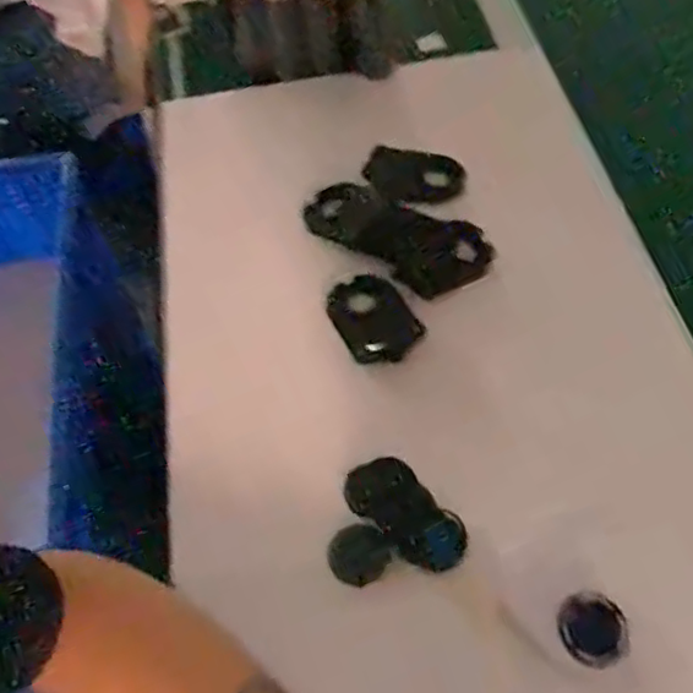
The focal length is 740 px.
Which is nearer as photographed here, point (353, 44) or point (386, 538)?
point (386, 538)

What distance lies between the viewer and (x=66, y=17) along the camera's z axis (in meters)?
1.315

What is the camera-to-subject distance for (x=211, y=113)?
763mm

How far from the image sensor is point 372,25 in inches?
28.32

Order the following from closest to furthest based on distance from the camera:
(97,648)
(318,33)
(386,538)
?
(97,648) → (386,538) → (318,33)

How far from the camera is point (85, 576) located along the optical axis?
0.438 m

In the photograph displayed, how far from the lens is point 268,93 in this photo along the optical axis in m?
0.758

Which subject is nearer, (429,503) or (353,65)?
(429,503)

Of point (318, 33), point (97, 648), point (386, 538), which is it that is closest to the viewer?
point (97, 648)

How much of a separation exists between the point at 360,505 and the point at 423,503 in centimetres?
4.0

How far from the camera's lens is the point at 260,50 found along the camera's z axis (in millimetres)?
729

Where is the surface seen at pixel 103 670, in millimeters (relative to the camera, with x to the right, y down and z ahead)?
(-139, 185, 422)

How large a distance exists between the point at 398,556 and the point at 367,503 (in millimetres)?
38

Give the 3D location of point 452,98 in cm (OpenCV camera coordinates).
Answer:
(11.0, -25.7, 76.5)

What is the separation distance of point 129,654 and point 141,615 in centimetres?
2.2

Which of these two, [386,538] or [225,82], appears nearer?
[386,538]

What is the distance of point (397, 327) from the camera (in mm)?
550

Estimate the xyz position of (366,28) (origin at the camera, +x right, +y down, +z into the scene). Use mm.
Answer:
(20, -310, 721)

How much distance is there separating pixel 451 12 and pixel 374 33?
7.8 cm

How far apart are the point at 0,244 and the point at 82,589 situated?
610 mm

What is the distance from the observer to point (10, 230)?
91.3 cm

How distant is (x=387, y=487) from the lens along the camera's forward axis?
1.568 ft

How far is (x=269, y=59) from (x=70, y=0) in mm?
755
